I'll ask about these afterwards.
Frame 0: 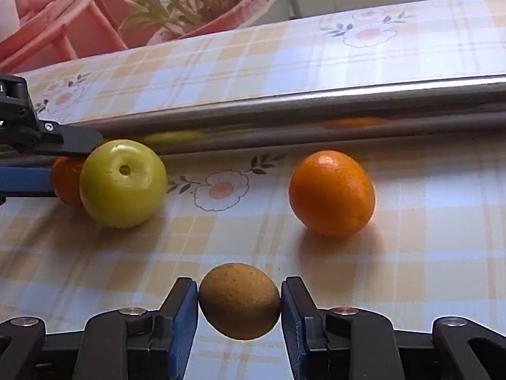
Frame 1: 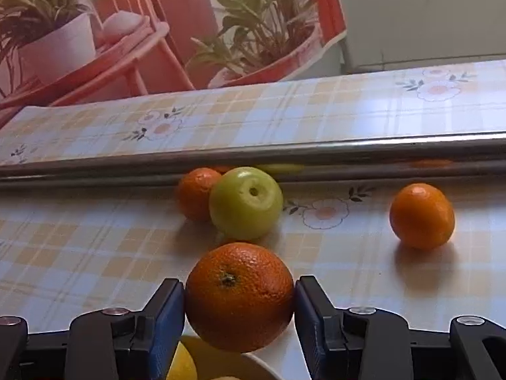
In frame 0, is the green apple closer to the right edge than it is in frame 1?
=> No
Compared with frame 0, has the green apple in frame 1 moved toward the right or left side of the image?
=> Right
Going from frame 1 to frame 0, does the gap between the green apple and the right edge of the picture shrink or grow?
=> Grow
